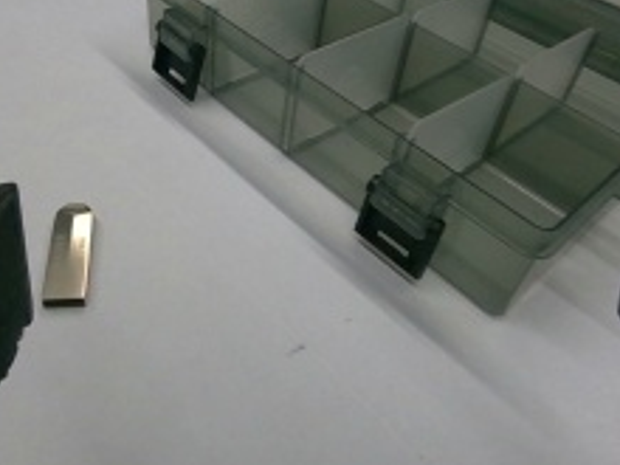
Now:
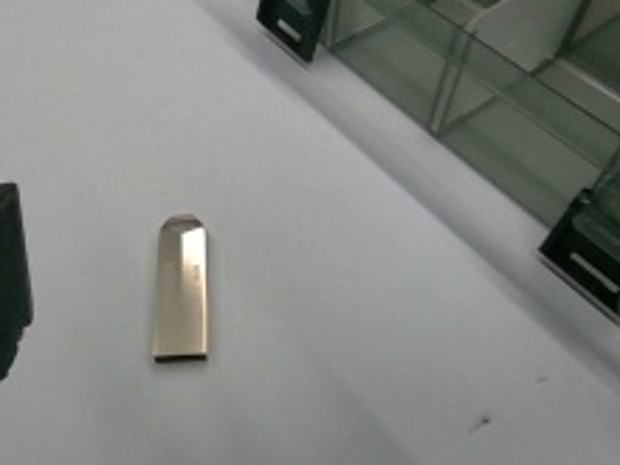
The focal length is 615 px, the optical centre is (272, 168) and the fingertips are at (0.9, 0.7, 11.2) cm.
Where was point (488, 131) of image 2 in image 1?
[330, 152]
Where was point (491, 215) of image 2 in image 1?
[325, 210]
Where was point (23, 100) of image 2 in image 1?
out of view
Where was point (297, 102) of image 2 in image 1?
[179, 129]
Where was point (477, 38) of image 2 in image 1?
[305, 71]
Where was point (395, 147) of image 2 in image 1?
[255, 162]
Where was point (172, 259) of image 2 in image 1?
[63, 233]
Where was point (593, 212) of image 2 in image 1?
[387, 195]
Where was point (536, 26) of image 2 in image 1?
[363, 72]
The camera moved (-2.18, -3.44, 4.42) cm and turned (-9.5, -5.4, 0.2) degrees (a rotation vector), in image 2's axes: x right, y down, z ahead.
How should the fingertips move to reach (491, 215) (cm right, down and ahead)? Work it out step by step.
In image 1: (325, 210)
Lens distortion: small
Corrected for the turn = (325, 210) rotated by (9.5, 5.4, -0.2) degrees = (384, 107)
Shift in y = 107 - 215 = -108 px
Pixels from centre = 107 - 168 = -61 px
Depth = (focal length * move down - pixels from centre * move ahead) / shift = (615 * (-3.44) - (-61) * 4.42) / (-108) = (-2115.6 - (-269.62)) / (-108) = -1845.98 / (-108) = 17.1 cm
Right of the camera = (x - centre x) * depth / focal length = (491 - 272) * 17.1 / 615 = 6.1 cm
Down from the camera = (y - centre y) * depth / focal length = (215 - 168) * 17.1 / 615 = 1.3 cm
Offset = (right, down, depth) - fingertips = (6.1, 1.3, 17.1) - (0.9, 0.7, 11.2) = (5.2, 0.6, 5.9) cm
Is that point where the fingertips would close? no
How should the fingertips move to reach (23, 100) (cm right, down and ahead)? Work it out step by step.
In image 1: out of view, so can't triangulate
Depth by eye: about 19.4 cm
Right of the camera = (x - centre x) * depth / focal length = (23 - 272) * 19.4 / 615 = -7.9 cm
Down from the camera = (y - centre y) * depth / focal length = (100 - 168) * 19.4 / 615 = -2.1 cm
Offset = (right, down, depth) - fingertips = (-7.9, -2.1, 19.4) - (0.9, 0.7, 11.2) = (-8.8, -2.8, 8.2) cm
Is that point where the fingertips would close? no
